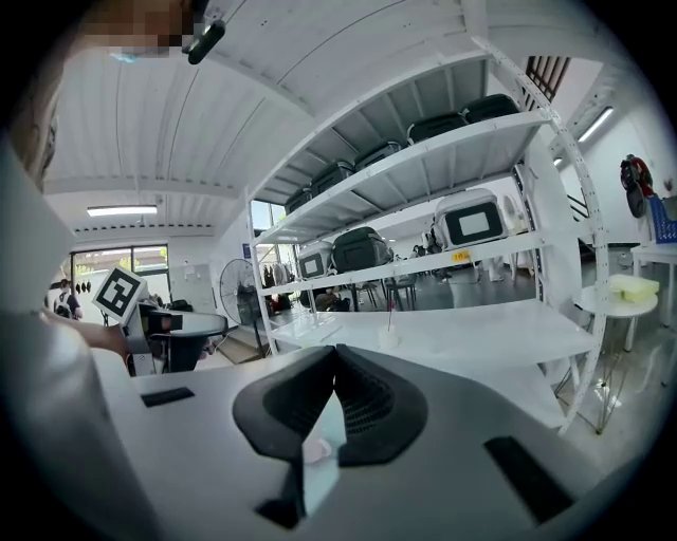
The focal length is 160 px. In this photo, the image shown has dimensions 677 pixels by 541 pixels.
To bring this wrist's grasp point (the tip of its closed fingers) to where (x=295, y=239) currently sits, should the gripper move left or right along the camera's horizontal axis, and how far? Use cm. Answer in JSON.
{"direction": "left", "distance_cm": 40.4}

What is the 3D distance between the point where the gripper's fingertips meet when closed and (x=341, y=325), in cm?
109.5

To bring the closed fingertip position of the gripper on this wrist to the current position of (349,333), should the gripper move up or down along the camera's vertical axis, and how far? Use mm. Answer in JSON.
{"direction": "down", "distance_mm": 371}

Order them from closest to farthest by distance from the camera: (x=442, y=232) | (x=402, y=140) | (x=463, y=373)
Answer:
(x=463, y=373) < (x=442, y=232) < (x=402, y=140)

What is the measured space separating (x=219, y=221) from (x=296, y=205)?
3.558m

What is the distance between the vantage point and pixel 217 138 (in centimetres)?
136.4

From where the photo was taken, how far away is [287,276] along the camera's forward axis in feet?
16.608

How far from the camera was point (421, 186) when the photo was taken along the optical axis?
839 millimetres

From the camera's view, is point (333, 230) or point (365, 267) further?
point (333, 230)

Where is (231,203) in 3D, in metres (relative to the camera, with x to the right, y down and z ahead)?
(-2.172, -1.300, 2.750)

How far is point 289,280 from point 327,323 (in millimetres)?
4128

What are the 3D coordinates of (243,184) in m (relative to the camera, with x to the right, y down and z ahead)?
(-1.713, -1.509, 2.453)

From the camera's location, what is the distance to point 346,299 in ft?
9.598

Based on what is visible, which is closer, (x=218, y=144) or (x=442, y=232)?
(x=442, y=232)

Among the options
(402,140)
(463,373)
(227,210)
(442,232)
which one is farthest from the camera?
(227,210)

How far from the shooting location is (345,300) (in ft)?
9.548

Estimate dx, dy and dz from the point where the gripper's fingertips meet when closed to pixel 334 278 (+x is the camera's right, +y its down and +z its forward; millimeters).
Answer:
(-11, 0, 665)

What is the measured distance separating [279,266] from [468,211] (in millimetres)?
5066

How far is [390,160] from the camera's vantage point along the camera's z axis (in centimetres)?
55.1

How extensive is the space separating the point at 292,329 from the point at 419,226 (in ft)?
17.450

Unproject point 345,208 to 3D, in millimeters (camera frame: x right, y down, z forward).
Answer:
(46, -394, 1029)

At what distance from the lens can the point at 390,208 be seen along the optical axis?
1143mm

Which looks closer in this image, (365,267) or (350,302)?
(365,267)

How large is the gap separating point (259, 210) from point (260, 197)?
442.5 centimetres

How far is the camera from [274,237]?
1.242 m

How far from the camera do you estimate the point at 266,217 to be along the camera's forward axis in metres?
5.239

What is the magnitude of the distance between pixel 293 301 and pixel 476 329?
5.033 meters
